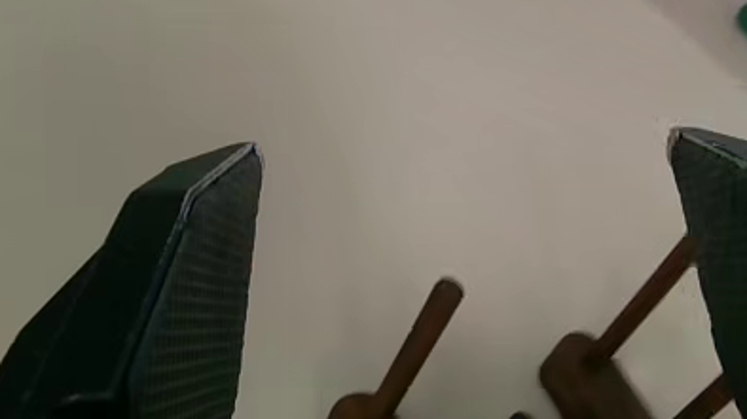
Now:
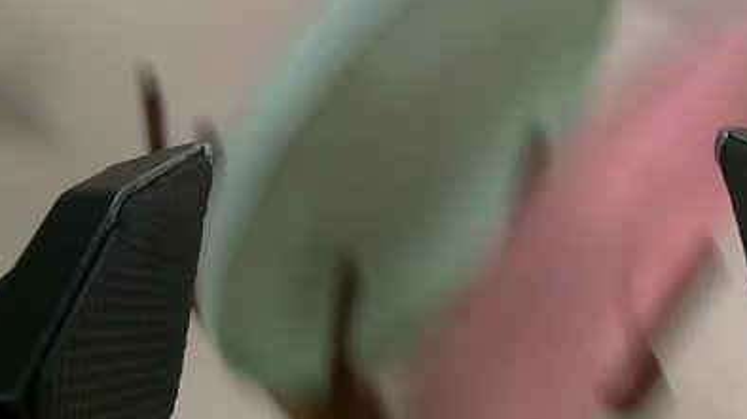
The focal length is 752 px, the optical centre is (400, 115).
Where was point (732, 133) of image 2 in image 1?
on the gripper
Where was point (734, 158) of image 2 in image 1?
on the gripper
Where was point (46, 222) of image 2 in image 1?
on the gripper
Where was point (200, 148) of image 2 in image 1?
on the gripper
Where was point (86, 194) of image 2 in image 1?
on the gripper
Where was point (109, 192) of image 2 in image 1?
on the gripper
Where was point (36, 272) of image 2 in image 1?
on the gripper
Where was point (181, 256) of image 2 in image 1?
on the gripper
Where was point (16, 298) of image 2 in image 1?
on the gripper
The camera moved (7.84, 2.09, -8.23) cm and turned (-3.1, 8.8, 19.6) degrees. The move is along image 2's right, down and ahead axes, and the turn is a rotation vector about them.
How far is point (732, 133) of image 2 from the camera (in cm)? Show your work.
In image 1: it moves with the camera, so can't triangulate
Depth: about 10.2 cm
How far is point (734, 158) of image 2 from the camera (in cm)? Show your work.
In image 1: it moves with the camera, so can't triangulate
Depth: about 10.0 cm
